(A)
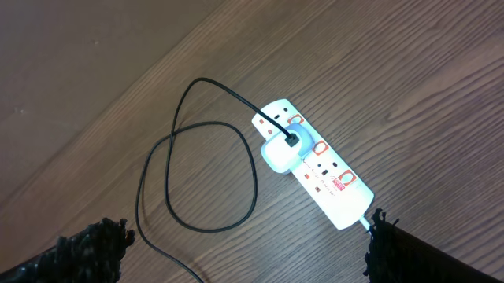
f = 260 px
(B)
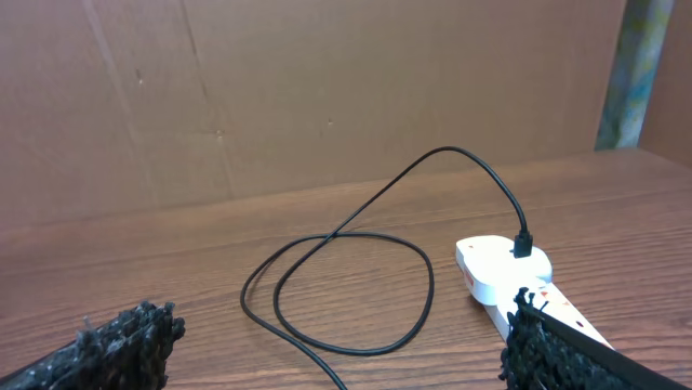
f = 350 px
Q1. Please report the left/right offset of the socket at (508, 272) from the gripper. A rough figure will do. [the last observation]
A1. 0.14 m to the right

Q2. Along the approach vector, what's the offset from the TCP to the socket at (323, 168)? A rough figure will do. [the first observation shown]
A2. 0.23 m

